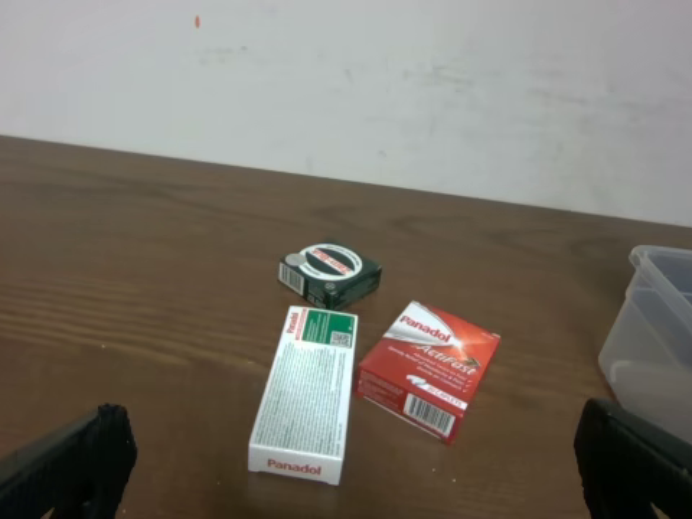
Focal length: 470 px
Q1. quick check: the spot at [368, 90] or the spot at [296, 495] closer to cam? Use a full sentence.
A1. The nearer to the camera, of the spot at [368, 90] and the spot at [296, 495], is the spot at [296, 495].

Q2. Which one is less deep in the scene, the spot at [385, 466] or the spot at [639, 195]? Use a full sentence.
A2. Out of the spot at [385, 466] and the spot at [639, 195], closest to the camera is the spot at [385, 466].

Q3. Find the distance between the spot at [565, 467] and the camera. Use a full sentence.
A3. Seen from the camera, the spot at [565, 467] lies at a depth of 28 cm.

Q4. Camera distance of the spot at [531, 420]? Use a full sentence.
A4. The z-distance from the camera to the spot at [531, 420] is 31 cm.

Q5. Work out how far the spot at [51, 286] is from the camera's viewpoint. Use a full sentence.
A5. Seen from the camera, the spot at [51, 286] lies at a depth of 36 cm.

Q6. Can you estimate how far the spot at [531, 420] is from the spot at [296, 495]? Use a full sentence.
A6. Taking depth into account, the spot at [296, 495] and the spot at [531, 420] are 16 cm apart.

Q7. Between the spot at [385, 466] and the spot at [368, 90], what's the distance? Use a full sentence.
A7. Measured in 3D, the distance from the spot at [385, 466] to the spot at [368, 90] is 42 cm.

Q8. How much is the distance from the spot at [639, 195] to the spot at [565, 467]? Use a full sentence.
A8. The Euclidean distance from the spot at [639, 195] to the spot at [565, 467] measures 45 cm.

